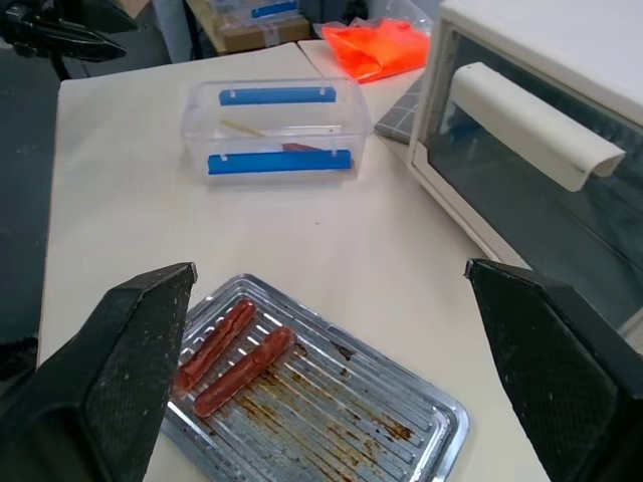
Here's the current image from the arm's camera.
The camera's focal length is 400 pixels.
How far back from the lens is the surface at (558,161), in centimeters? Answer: It's roughly 23.5 cm from the lens.
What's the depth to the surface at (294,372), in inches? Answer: Its depth is about 11.6 in.
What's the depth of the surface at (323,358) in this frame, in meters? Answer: Close to 0.301 m.
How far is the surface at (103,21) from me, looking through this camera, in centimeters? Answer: It's 38.2 cm away.
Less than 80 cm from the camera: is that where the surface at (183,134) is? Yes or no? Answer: Yes
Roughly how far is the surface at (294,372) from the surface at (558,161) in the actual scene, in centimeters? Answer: 22.4 cm or so.
